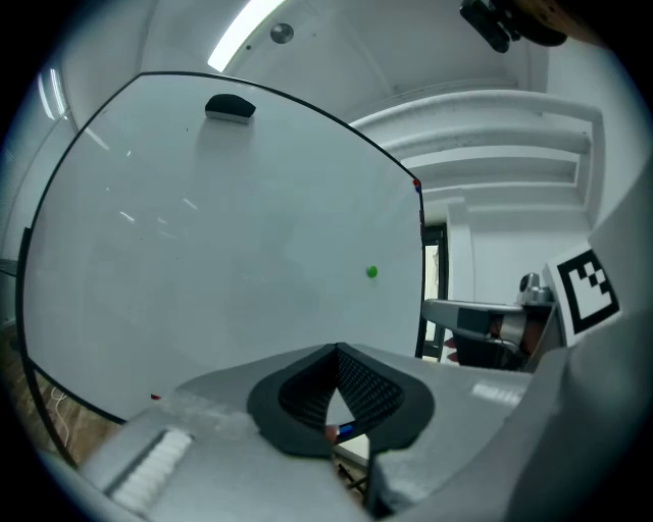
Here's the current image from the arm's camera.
In the depth comparison of pixel x=333, y=347 and pixel x=194, y=254, the closer one is pixel x=333, y=347.
Pixel x=407, y=206 appears at a camera distance of 50.7 cm.
Pixel x=312, y=250 is at a depth of 31.1 cm.
Pixel x=381, y=157 has a depth from the camera of 47.7 cm.
The actual distance between pixel x=271, y=254 and pixel x=407, y=206 is close to 49.4 cm.
The distance from the camera to pixel x=237, y=215 is 24.7 cm.
